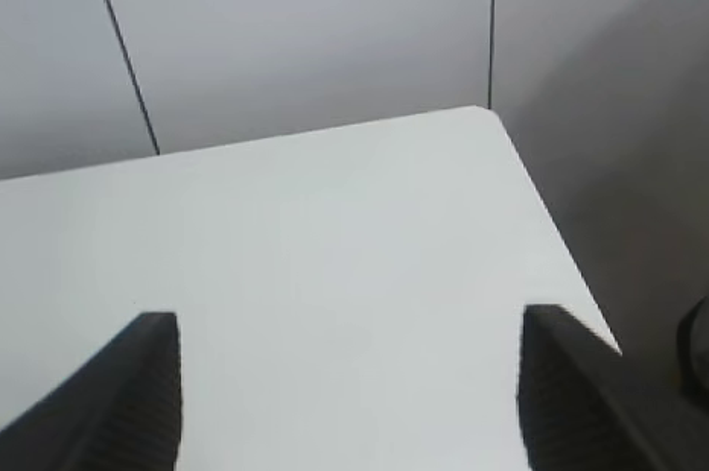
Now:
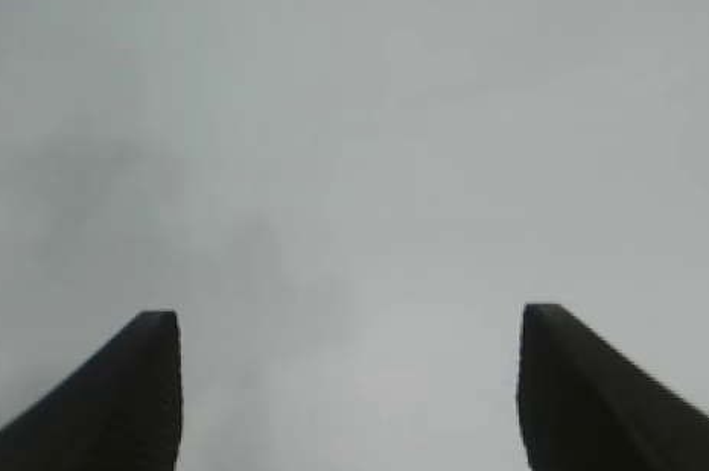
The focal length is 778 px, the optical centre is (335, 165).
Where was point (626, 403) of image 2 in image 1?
on the gripper
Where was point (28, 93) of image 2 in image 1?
[16, 392]
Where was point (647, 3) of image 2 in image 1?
[503, 238]
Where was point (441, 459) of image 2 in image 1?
out of view
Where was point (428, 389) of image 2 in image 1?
out of view
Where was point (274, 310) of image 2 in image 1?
out of view
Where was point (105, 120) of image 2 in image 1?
hidden
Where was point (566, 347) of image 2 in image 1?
on the gripper
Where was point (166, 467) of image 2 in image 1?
on the gripper
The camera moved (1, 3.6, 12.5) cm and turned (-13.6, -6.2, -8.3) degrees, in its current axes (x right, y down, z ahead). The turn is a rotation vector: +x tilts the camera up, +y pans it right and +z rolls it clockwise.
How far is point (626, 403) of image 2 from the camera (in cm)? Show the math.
Same point in image 1: it moves with the camera, so can't triangulate
Depth ≈ 8.8 cm
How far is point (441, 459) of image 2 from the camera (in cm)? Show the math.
Same point in image 1: out of view, so can't triangulate
Depth ≈ 31.8 cm
